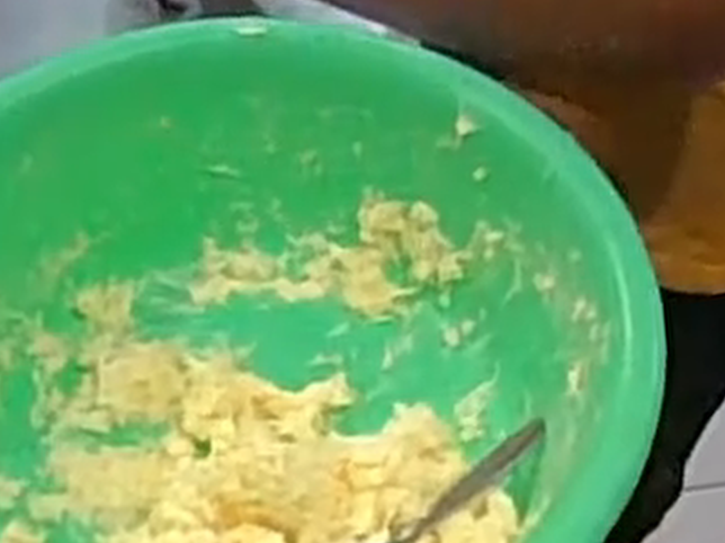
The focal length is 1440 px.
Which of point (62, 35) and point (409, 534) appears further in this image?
point (62, 35)

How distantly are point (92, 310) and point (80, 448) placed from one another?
67mm

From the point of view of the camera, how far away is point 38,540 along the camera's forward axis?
59.8 centimetres

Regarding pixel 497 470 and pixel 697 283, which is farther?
pixel 697 283

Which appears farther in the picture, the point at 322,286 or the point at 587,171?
the point at 322,286

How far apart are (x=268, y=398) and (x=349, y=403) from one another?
0.035 m

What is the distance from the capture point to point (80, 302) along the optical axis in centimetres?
66.8

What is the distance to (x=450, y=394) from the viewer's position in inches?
25.57

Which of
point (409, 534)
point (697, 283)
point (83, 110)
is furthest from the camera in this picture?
point (697, 283)

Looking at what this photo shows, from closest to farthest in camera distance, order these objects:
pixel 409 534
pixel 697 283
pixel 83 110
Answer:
pixel 409 534 < pixel 83 110 < pixel 697 283

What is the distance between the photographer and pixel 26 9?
0.839 meters

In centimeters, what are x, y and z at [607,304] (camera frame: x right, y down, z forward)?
(9.4, 1.3, 55.0)

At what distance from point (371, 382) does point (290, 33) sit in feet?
0.520

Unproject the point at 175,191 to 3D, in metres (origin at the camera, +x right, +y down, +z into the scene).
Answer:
(-0.086, -0.037, 0.671)

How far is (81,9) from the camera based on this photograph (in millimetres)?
862

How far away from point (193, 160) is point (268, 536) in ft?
0.615

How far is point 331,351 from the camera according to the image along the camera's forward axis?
66.3 cm

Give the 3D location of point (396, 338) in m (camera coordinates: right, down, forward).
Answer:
(0.016, 0.031, 0.672)

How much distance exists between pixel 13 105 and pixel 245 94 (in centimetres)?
9.9

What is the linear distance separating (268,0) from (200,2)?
41mm

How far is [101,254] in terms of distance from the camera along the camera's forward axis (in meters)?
0.668

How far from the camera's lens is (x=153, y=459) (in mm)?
616

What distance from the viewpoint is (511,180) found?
0.610m
